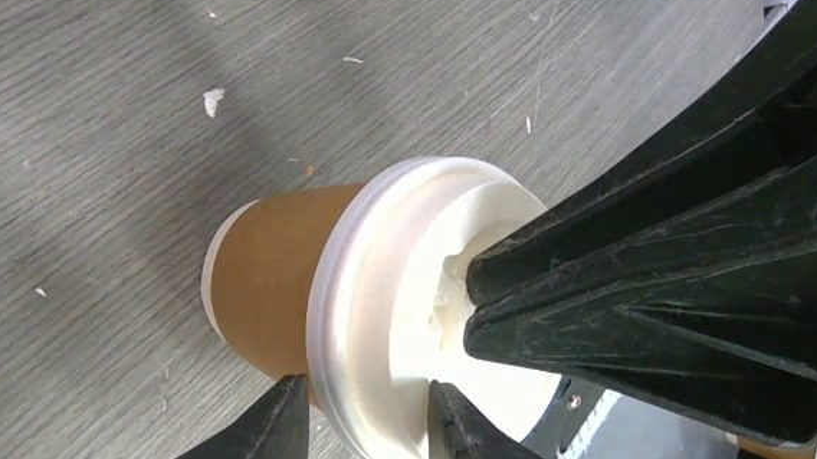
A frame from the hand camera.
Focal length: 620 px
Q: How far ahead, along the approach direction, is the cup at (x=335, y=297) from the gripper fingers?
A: Approx. 1.1 cm.
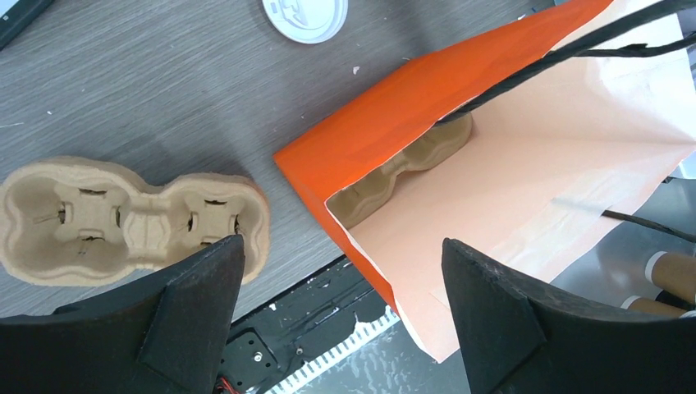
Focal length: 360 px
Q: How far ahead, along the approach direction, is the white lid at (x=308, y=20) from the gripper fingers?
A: Approx. 30.5 cm.
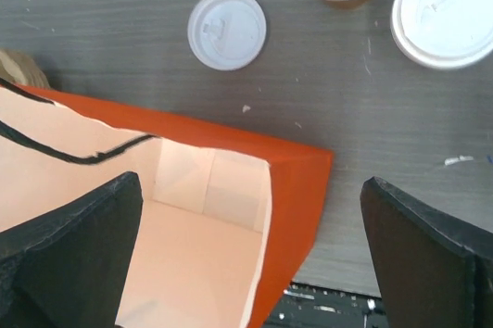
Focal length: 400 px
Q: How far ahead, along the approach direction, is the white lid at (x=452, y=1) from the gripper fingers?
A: Approx. 20.2 cm.
